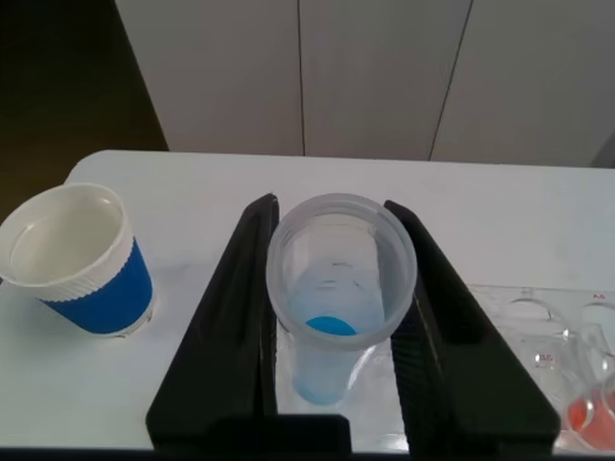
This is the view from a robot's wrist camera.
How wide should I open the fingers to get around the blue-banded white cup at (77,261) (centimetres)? 10.4cm.
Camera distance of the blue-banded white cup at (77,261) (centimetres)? 24.9cm.
